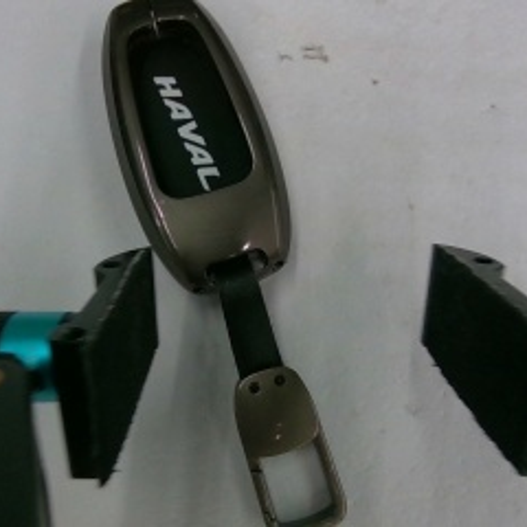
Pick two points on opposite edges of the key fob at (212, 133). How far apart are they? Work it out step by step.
Real size ≈ 4.0 cm
Opposite edges: (122, 164), (261, 117)
Size in pixels = √((261 - 122)² + (164 - 117)²) = 147 px
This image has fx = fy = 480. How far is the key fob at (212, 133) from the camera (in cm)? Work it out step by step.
Distance from the camera = focal length × real size / size in pixels = 480 × 4.0 / 147 = 13.1 cm
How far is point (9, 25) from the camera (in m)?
0.150
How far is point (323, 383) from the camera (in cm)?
13.1
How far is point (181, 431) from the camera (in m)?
0.128
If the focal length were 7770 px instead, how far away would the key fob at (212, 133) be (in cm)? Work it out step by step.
Distance from the camera = focal length × real size / size in pixels = 7770 × 4.0 / 147 = 211.4 cm
